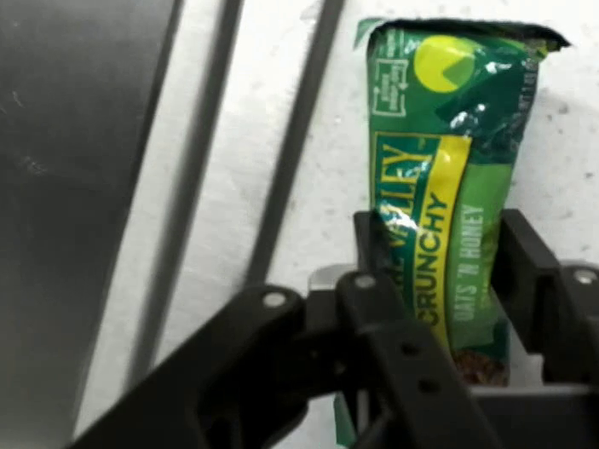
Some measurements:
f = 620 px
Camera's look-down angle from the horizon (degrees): 78
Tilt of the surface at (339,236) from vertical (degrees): 90
